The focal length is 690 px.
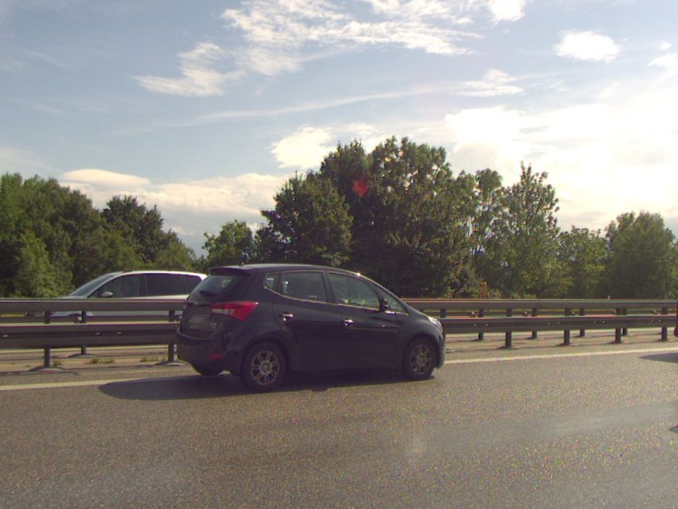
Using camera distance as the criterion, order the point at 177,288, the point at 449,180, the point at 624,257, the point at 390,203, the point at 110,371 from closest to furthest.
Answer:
the point at 177,288 < the point at 110,371 < the point at 390,203 < the point at 449,180 < the point at 624,257

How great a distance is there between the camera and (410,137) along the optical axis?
5174 cm

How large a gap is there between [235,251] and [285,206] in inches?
255

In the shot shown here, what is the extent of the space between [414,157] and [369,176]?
132 inches

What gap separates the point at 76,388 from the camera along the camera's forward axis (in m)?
8.01

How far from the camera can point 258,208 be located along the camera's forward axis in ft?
147

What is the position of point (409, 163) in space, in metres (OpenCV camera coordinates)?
(4.99, -6.22, 50.43)

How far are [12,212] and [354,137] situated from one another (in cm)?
2666

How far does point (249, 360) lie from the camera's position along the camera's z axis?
28.2 feet

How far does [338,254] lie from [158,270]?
11042 millimetres

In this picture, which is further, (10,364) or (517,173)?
(517,173)

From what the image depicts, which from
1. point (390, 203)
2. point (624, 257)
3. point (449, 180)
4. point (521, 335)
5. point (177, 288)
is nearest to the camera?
point (177, 288)

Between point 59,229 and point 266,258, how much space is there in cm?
2094

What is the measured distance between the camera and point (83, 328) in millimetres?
10133

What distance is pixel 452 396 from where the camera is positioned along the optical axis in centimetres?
843

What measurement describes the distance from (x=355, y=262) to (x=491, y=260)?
12.6m

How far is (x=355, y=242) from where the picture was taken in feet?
149

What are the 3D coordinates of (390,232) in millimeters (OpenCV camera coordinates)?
(3178, -1346, 44075)

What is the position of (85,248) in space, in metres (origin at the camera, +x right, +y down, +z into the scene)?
(-21.10, -0.49, 56.00)

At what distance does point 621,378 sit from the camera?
1035 centimetres

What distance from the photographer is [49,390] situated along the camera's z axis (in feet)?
25.1

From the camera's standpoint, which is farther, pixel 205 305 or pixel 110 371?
pixel 110 371
